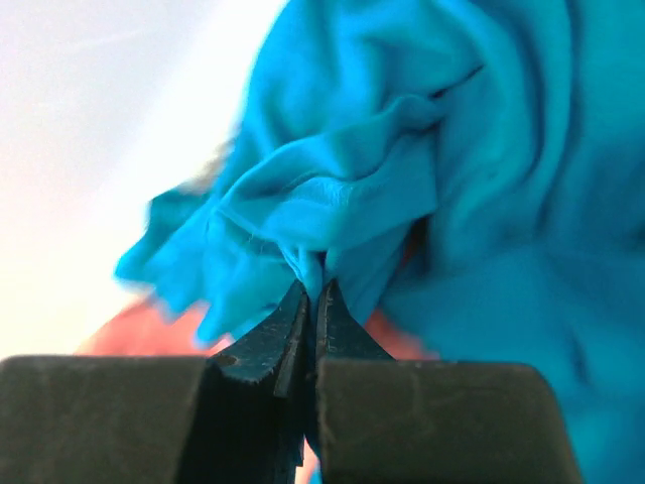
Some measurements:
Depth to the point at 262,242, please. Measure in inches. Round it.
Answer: Around 6 inches.
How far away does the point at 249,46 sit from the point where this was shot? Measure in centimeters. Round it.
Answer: Roughly 16 centimeters.
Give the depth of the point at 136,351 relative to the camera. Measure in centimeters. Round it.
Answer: Looks like 20 centimeters.
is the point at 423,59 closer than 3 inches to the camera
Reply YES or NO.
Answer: NO
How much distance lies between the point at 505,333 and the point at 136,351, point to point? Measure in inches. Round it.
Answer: It's about 7 inches.
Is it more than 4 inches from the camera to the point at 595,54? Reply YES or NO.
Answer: YES
